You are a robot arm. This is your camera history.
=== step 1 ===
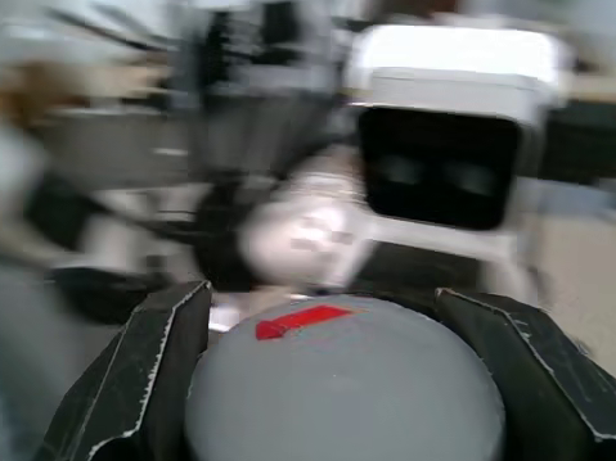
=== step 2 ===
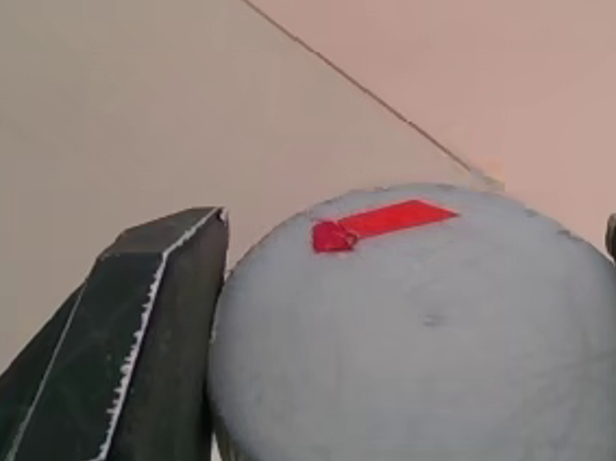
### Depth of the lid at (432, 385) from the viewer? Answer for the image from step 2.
About 0.079 m.

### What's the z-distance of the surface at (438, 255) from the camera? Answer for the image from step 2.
Maybe 0.091 m.

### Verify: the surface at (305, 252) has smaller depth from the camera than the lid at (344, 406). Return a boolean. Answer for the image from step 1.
False

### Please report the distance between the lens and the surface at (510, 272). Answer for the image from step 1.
Roughly 0.141 m from the viewpoint.

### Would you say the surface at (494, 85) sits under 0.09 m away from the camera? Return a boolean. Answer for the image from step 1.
False

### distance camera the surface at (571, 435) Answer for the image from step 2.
I'd estimate 0.076 m.

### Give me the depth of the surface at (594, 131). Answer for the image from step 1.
0.120 m or so.

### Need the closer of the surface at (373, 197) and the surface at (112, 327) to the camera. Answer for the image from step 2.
The surface at (112, 327).

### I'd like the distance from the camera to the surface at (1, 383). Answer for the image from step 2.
Maybe 0.069 m.

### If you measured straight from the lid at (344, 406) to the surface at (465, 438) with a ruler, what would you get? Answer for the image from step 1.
Roughly 0.017 m in a straight line.

